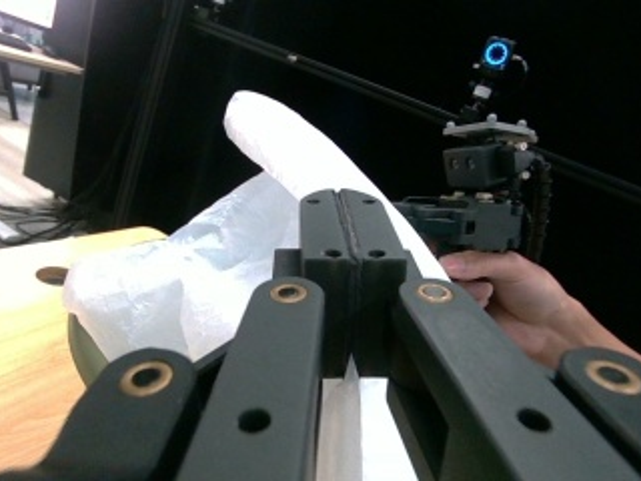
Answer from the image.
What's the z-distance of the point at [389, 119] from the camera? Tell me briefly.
Close to 4.2 feet.
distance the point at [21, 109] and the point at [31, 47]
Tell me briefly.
About 6.8 feet.
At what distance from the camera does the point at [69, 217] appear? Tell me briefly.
6.4 feet or so.
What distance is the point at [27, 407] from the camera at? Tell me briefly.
Depth: 1.2 feet.
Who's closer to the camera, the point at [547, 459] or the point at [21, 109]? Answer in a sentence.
It's the point at [547, 459].
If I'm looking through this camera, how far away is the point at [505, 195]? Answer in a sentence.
Its depth is about 1.0 feet.
